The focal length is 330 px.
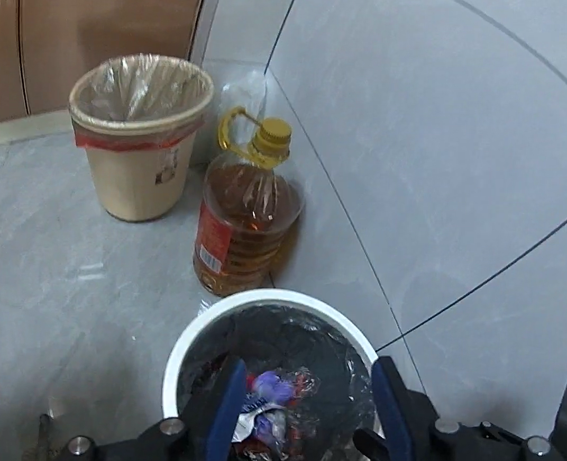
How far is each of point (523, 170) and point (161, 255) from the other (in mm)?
629

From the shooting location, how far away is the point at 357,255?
0.41m

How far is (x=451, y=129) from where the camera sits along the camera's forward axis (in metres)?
0.26

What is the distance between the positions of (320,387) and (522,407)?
0.883 feet

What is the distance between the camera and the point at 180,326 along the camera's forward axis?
0.57 meters

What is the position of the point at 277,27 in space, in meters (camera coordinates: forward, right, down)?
(0.572, -0.020, -0.418)

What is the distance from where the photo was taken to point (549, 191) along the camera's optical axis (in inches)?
7.10

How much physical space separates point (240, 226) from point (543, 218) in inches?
14.91

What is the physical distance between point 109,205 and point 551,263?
724mm

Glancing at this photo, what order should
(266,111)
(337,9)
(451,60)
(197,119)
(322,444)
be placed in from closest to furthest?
1. (451,60)
2. (322,444)
3. (337,9)
4. (197,119)
5. (266,111)

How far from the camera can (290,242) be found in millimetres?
589

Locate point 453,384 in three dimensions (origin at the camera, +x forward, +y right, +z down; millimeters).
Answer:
(264, 169, 149)

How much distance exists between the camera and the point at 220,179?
48.4 centimetres

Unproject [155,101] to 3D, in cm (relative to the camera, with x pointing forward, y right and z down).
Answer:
(62.4, -27.6, -28.4)

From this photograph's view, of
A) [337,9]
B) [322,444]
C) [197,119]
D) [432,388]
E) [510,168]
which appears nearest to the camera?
[510,168]

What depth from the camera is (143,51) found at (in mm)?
677

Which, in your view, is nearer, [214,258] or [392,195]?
[392,195]

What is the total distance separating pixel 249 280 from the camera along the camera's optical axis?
0.58 metres

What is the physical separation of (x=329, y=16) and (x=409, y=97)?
23.6 cm

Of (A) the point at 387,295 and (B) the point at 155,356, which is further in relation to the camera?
(B) the point at 155,356

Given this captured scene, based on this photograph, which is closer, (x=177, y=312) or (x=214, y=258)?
(x=214, y=258)

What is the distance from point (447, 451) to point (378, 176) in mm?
334

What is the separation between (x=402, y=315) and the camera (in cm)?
33.5
